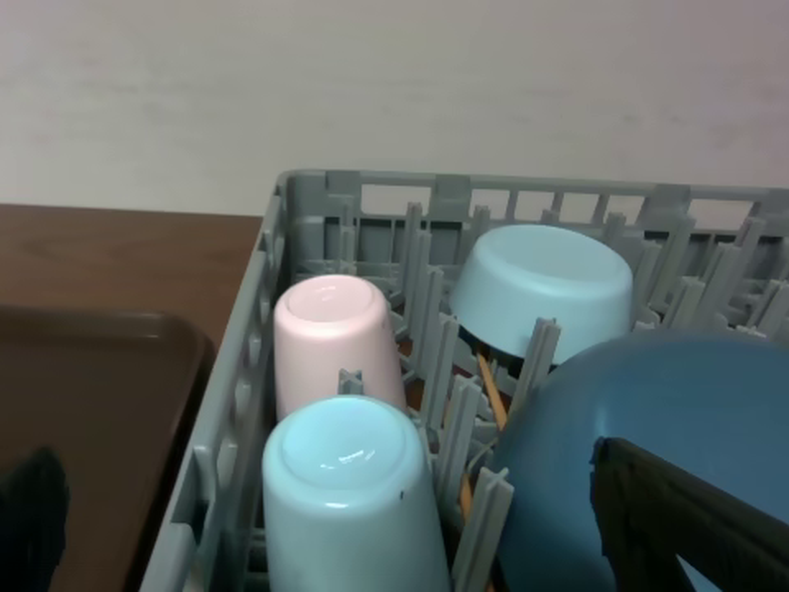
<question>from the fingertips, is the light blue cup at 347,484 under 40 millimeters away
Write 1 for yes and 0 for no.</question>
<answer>0</answer>
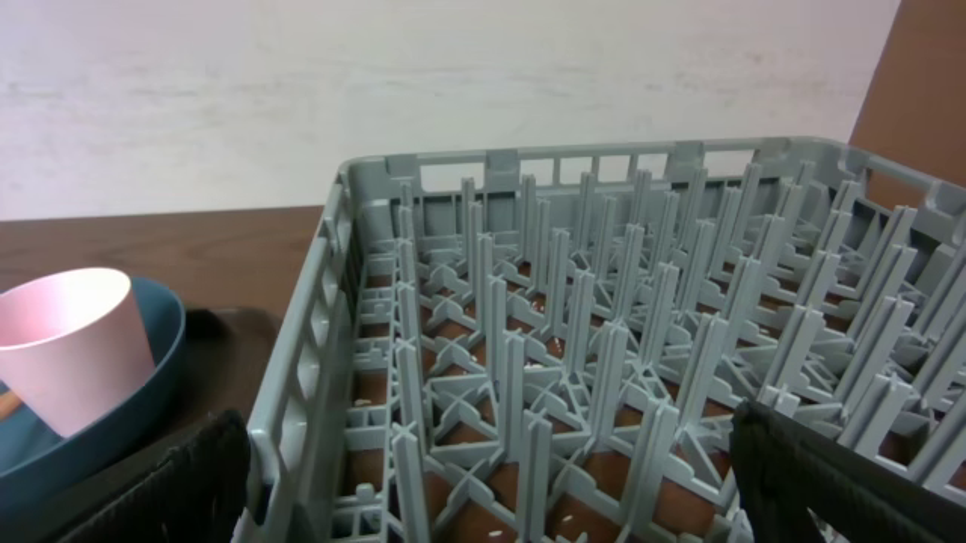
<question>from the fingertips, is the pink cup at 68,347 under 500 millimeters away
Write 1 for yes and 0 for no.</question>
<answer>1</answer>
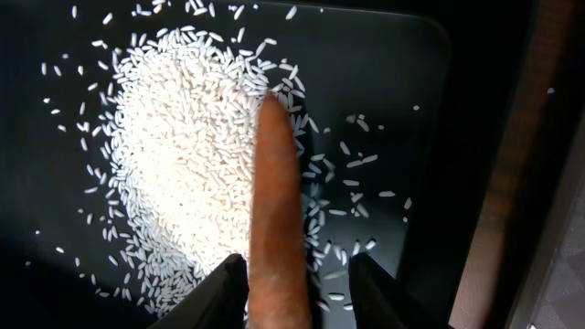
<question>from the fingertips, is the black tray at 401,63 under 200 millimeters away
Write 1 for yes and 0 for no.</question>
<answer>1</answer>
